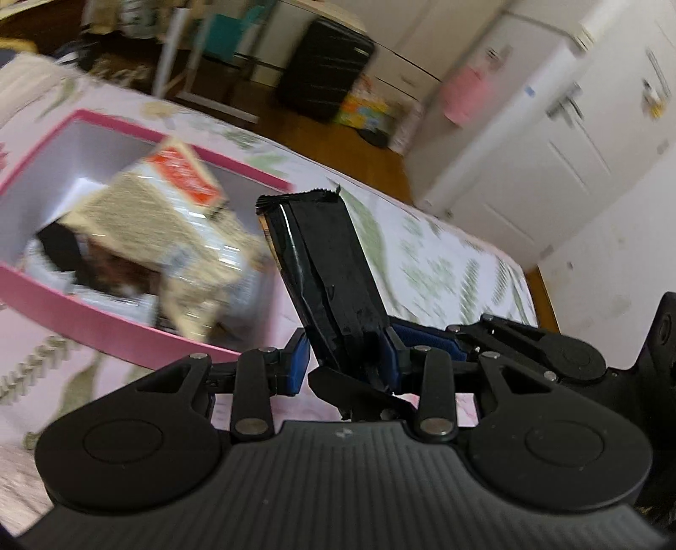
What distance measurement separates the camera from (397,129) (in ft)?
5.67

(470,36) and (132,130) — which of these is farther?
(470,36)

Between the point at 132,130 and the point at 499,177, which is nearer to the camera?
the point at 132,130

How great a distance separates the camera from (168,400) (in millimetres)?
63

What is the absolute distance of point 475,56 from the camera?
1332 millimetres

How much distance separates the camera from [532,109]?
3.492 ft

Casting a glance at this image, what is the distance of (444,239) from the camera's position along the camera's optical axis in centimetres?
63.0

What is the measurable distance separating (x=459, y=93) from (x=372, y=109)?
1.734 ft

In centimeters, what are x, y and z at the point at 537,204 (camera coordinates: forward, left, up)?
(144.2, -104.4, 31.2)

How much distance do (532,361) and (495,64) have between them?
158.9 cm

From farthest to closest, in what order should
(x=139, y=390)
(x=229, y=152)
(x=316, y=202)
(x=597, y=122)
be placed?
(x=597, y=122)
(x=229, y=152)
(x=316, y=202)
(x=139, y=390)

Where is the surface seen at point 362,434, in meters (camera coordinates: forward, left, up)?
(0.059, -0.004, -0.036)

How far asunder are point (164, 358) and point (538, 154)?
1.58 metres

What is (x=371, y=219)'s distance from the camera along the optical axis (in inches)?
21.40

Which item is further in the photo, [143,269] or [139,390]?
[143,269]

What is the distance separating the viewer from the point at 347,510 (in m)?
0.04

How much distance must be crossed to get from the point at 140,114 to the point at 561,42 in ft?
4.84

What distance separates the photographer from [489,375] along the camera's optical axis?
0.08 metres

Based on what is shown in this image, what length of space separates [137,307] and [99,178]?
0.21m

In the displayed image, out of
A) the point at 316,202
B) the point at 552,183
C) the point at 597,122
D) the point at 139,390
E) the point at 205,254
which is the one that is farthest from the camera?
the point at 552,183

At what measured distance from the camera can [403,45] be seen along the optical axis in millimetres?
1398

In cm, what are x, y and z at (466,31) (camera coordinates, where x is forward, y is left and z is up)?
(130.0, -68.4, 128.1)

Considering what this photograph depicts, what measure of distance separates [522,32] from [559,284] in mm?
1439
